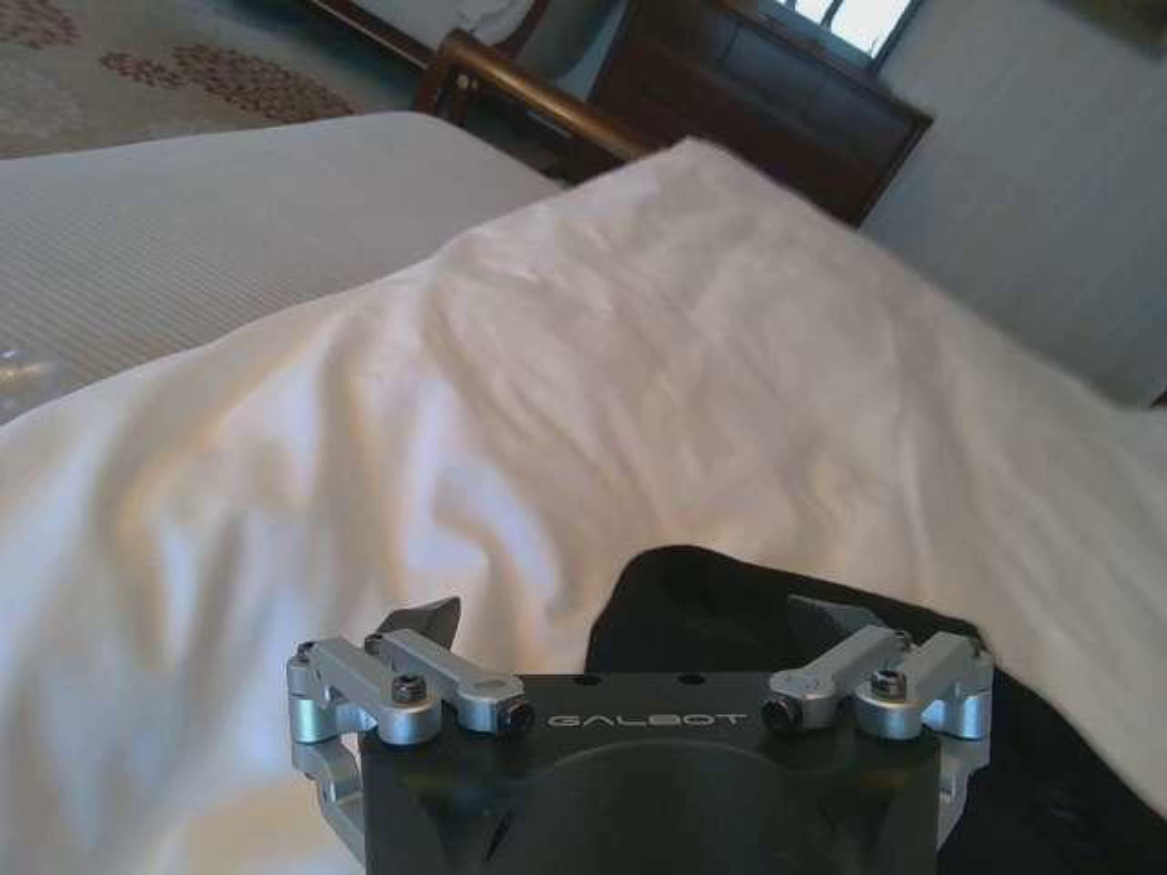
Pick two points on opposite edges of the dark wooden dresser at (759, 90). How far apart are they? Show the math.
Actual size ≈ 106.7 cm
Opposite edges: (621, 31), (906, 154)
Apparent size = √((906 − 621)² + (154 − 31)²) = 310 px
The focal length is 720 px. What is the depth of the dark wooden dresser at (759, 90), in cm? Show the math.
Distance from the camera = focal length × actual size / apparent size = 720 × 106.7 / 310 = 247.8 cm
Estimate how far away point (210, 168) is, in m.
0.81
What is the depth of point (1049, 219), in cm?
276.2
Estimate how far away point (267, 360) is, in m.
0.35
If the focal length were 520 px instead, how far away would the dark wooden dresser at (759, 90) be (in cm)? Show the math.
Distance from the camera = focal length × actual size / apparent size = 520 × 106.7 / 310 = 179.0 cm
